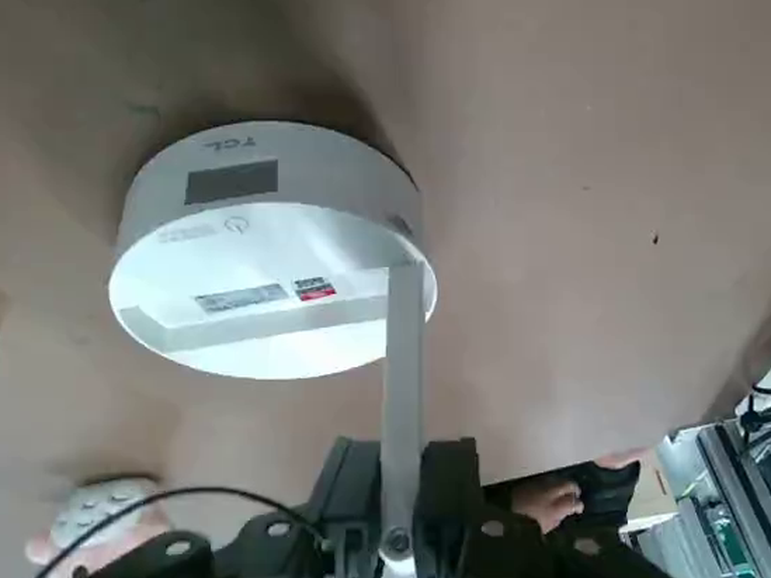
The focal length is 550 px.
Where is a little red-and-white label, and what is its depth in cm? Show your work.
Location: (316, 289)
Opposite edges: (295, 291), (331, 286)
Apparent size = sqrt((331 - 295)**2 + (291 - 286)**2) = 36 px
True size ~ 1.4 cm
Distance from the camera = focal length * true size / apparent size = 550 * 1.4 / 36 = 21.4 cm
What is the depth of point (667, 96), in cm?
20.1
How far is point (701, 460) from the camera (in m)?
0.622
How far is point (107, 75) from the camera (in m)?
0.154
